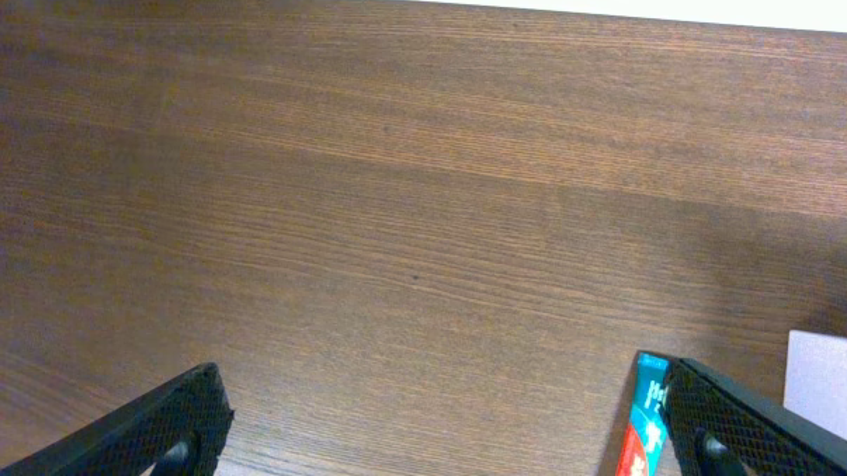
Work out how far the toothpaste tube at pixel column 648, row 431 is from the camera's viewpoint.
A. 32 centimeters
B. 143 centimeters
C. 68 centimeters
-> A. 32 centimeters
teleop check: sideways distance from claw to the toothpaste tube at pixel column 648, row 431?
A. left by 14 centimeters
B. right by 14 centimeters
-> B. right by 14 centimeters
Which one, up or down in the camera frame, makes the tool point straight at the toothpaste tube at pixel column 648, row 431?
A. up
B. down
-> B. down
